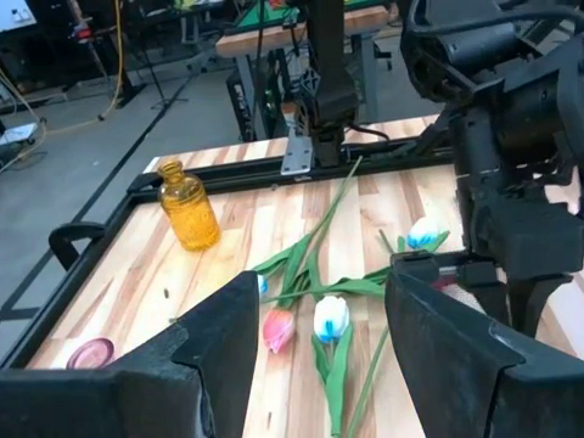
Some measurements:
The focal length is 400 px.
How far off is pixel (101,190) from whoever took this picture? 281.1 cm
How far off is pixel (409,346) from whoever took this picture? 9.0 cm
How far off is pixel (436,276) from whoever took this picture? 31.0 cm
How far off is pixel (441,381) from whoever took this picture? 7.6 cm
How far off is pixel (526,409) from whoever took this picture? 5.3 cm
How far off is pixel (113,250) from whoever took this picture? 62.2 cm
